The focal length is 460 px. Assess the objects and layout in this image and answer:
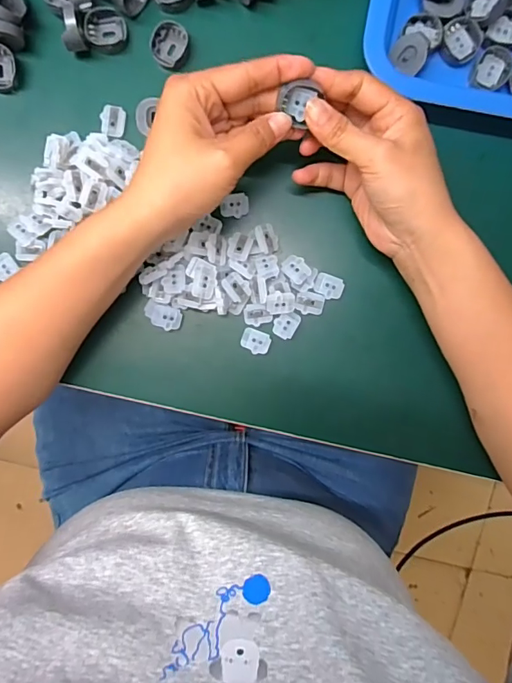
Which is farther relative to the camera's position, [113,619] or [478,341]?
[478,341]

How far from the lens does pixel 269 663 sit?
223 mm

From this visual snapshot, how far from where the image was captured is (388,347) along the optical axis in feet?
1.14

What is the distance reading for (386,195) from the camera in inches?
10.89

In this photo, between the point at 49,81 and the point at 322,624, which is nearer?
the point at 322,624

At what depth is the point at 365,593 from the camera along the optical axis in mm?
235

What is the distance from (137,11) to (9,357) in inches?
10.47

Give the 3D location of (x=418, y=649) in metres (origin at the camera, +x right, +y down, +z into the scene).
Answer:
(0.075, 0.143, 0.211)

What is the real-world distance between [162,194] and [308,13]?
197 millimetres

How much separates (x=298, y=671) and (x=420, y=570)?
109.3cm

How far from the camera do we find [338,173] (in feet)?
1.06

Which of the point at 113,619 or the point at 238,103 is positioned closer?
the point at 113,619

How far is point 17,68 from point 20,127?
41 millimetres

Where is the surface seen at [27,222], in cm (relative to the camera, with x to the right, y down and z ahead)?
(-16.9, -8.8, 33.7)

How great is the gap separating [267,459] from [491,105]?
361mm

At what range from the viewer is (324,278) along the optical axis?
343 mm

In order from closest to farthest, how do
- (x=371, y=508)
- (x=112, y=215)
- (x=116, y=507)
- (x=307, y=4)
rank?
(x=112, y=215) < (x=116, y=507) < (x=307, y=4) < (x=371, y=508)

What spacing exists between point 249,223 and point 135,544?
23.2 cm

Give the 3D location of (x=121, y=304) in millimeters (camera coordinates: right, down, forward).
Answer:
(-102, -28, 344)

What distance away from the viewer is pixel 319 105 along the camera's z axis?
274 mm

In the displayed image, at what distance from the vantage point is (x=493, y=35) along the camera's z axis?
32.9 cm

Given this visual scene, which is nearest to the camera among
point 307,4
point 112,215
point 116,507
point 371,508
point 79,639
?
point 79,639

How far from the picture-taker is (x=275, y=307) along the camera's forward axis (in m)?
0.34
